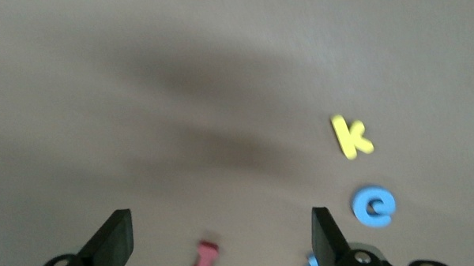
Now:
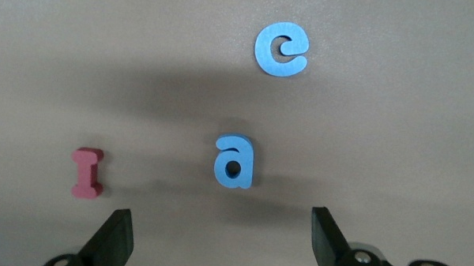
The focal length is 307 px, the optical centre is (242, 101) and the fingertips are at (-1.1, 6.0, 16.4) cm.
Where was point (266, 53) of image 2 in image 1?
[362, 207]
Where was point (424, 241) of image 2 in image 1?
out of view
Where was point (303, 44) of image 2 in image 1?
[391, 208]
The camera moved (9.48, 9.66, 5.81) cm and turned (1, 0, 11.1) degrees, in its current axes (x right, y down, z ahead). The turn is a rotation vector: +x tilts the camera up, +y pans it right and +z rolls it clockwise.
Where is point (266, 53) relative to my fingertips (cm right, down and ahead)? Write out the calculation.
Same point in image 1: (362, 207)
Lens distortion: small
Without the rotation = (362, 207) rotated by (-1, 0, -11.1) degrees = (381, 188)
Parallax in y = 188 - 53 = 135 px
Pixels from centre = 188 - 101 = 87 px
Depth = (focal length · move down - pixels from centre · move ahead) / parallax = (307 · 9.66 - 87 · 5.81) / 135 = (2965.62 - 505.47) / 135 = 2460.15 / 135 = 18.2 cm
Right of the camera = (x - centre x) · depth / focal length = (266 - 242) · 18.2 / 307 = 1.4 cm
Down from the camera = (y - centre y) · depth / focal length = (53 - 101) · 18.2 / 307 = -2.8 cm
Offset = (right, down, depth) - fingertips = (1.4, -2.8, 18.2) - (-1.1, 6.0, 16.4) = (2.5, -8.8, 1.8) cm
If I closed now, would that point be between the fingertips? no
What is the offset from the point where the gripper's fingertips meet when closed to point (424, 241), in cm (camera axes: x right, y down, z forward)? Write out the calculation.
Same point in image 1: out of view, so can't triangulate
Depth ≈ 19.4 cm
Right of the camera ≈ 11.7 cm
Down from the camera ≈ 9.0 cm
Offset = (right, down, depth) - fingertips = (11.7, 9.0, 19.4) - (-1.1, 6.0, 16.4) = (12.8, 3.0, 3.0) cm
If I closed now, would that point be between the fingertips? no
